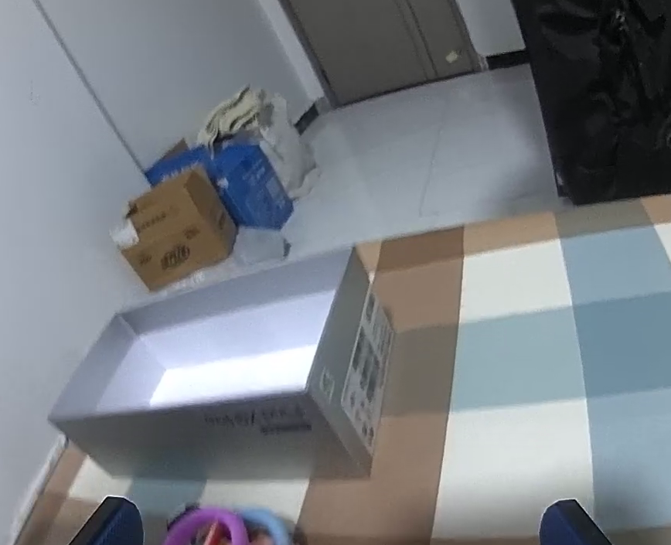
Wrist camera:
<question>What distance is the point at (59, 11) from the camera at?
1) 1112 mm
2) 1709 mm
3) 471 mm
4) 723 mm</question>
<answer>1</answer>
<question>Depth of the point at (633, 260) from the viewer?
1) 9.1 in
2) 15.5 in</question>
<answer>1</answer>
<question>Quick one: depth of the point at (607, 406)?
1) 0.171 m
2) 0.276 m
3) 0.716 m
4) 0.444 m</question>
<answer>1</answer>
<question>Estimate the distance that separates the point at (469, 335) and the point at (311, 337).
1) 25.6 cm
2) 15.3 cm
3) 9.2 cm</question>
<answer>3</answer>
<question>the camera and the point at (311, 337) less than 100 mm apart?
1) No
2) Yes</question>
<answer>1</answer>
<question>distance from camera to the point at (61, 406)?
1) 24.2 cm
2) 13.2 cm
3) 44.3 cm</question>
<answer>1</answer>
